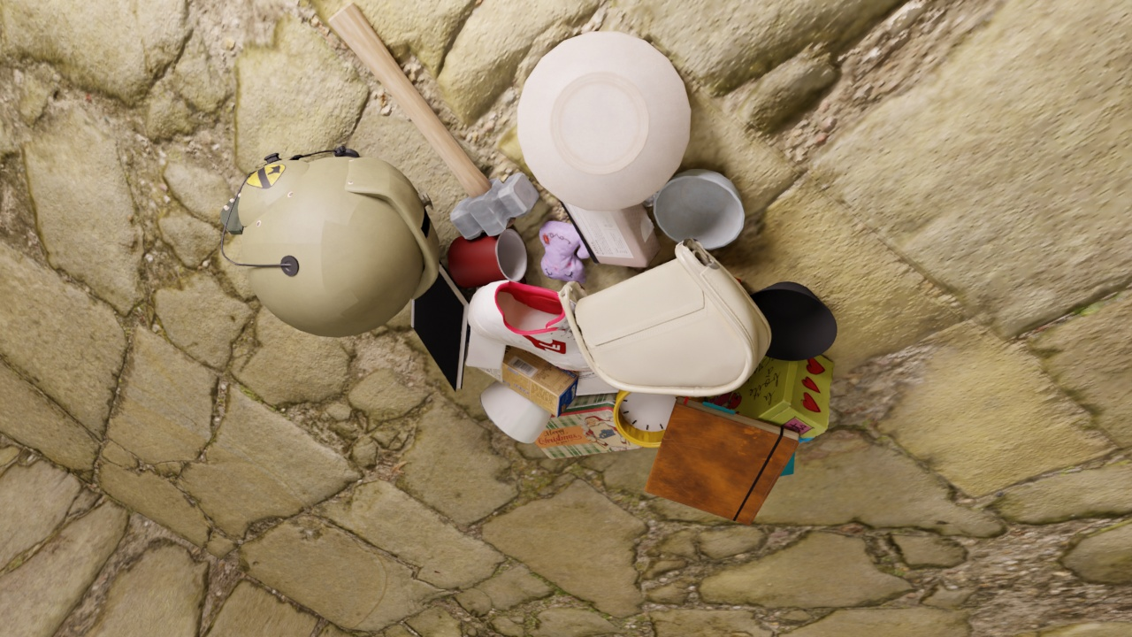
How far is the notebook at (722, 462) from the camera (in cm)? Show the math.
Edges: (661, 441), (777, 480)
Real size ≈ 16.8 cm
Apparent size = sqrt((777 - 661)^2 + (480 - 441)^2) = 122 px
Focal length ≈ 810 px
Distance = focal length * real size / apparent size = 810 * 16.8 / 122 = 111.5 cm
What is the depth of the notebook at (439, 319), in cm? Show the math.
Edges: (439, 264), (457, 389)
Real size ≈ 18.9 cm
Apparent size = sqrt((457 - 439)^2 + (389 - 264)^2) = 126 px
Distance = focal length * real size / apparent size = 810 * 18.9 / 126 = 121.5 cm
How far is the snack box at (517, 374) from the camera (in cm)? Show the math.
Edges: (468, 349), (574, 398)
Real size ≈ 17.8 cm
Apparent size = sqrt((574 - 468)^2 + (398 - 349)^2) = 117 px
Distance = focal length * real size / apparent size = 810 * 17.8 / 117 = 123.2 cm
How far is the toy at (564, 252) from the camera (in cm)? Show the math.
Edges: (564, 221), (564, 281)
Real size ≈ 8.0 cm
Apparent size = 281 - 221 = 60 px
Distance = focal length * real size / apparent size = 810 * 8.0 / 60 = 108.0 cm
